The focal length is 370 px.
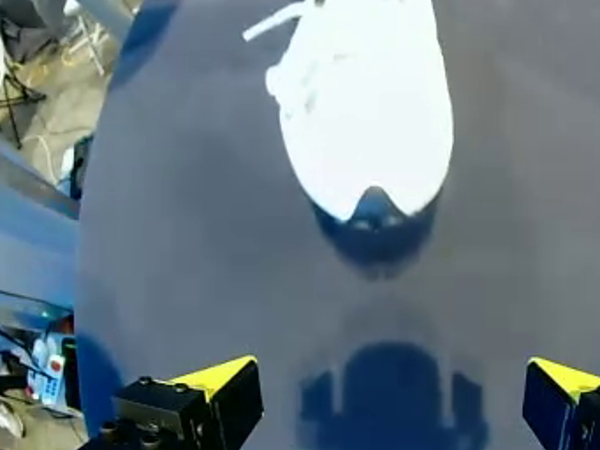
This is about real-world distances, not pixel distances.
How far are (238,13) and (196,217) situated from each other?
0.819ft

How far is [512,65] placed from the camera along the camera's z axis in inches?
11.22

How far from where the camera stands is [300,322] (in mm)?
266

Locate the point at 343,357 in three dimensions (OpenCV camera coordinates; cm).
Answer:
(2.8, 9.4, 25.1)

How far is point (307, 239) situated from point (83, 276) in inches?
9.38

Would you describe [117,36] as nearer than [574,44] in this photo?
No

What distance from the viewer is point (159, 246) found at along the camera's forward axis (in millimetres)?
314

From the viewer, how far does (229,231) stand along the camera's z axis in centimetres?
30.1

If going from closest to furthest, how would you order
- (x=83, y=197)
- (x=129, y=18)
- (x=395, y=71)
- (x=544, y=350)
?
(x=395, y=71) < (x=544, y=350) < (x=83, y=197) < (x=129, y=18)

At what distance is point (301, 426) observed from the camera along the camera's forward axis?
0.244 meters

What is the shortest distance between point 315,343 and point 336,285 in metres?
0.045

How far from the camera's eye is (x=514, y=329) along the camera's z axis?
0.738 feet

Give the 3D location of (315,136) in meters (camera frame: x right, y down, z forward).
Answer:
(0.007, -0.043, 0.177)

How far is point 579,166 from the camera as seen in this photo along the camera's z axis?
0.244 metres

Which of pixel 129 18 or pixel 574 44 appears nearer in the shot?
pixel 574 44

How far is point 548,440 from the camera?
7.3 cm

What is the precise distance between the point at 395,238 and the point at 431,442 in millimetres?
155

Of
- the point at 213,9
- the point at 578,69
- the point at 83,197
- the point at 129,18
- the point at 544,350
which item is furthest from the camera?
the point at 129,18

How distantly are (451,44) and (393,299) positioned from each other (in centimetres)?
24.8

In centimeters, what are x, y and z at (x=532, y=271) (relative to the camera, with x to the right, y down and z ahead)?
(17.0, 3.5, 23.3)

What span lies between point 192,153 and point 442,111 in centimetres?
23.6

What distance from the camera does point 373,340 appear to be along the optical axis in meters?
0.249

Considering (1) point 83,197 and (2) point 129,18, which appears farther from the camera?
(2) point 129,18
